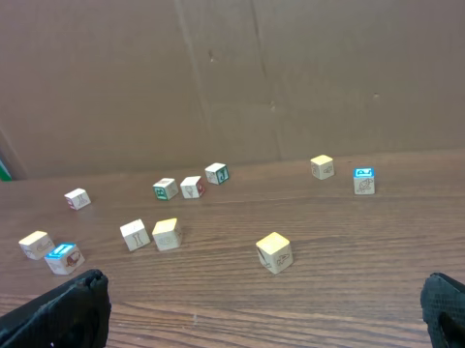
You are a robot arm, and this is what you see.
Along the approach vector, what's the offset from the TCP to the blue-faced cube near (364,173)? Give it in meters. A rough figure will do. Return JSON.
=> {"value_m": 0.35}
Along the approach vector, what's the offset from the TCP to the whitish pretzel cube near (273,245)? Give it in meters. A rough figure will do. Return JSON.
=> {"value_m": 0.22}
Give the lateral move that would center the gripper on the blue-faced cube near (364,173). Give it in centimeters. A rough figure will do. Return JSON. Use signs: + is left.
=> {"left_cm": -13}
